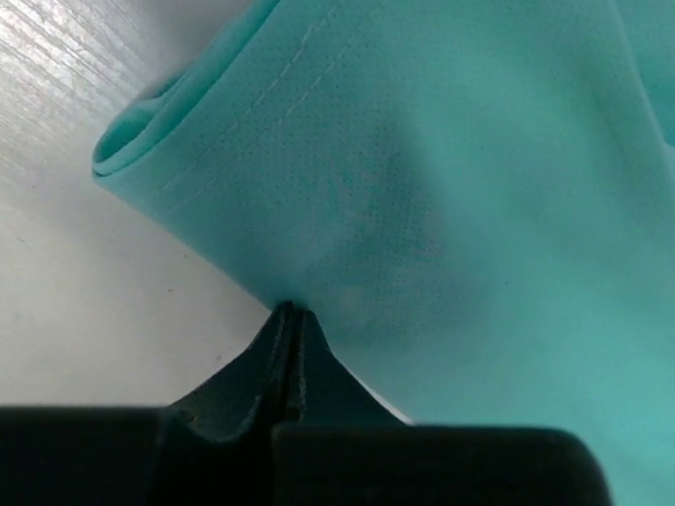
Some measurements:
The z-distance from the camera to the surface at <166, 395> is seventeen centimetres.
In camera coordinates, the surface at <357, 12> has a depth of twelve centimetres.
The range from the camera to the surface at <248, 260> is fifteen centimetres.
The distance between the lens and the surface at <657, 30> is thirteen centimetres.
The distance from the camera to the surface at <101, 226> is thirteen centimetres.
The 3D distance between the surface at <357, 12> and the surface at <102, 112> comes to six centimetres.
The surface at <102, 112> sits twelve centimetres from the camera.
